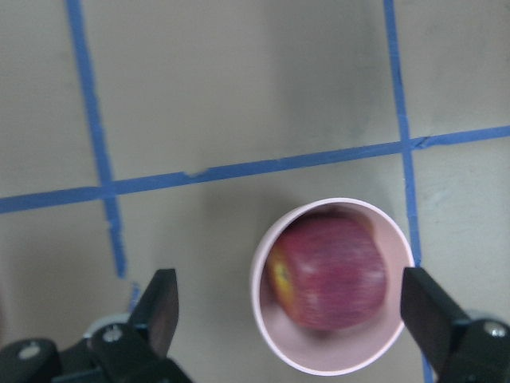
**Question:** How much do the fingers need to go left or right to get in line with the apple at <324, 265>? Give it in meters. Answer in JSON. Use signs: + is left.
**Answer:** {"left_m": -0.027}

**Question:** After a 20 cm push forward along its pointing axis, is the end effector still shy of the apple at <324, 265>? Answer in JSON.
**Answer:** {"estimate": false}

